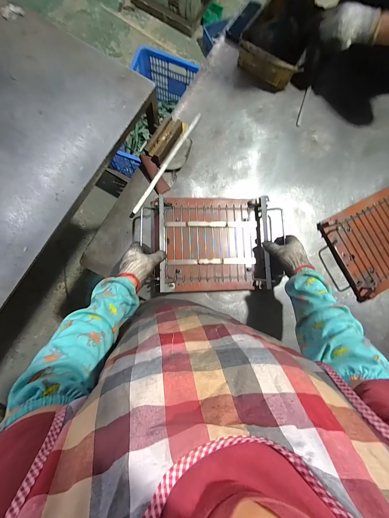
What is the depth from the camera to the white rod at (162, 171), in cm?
62.7
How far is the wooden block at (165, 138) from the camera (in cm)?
62.0
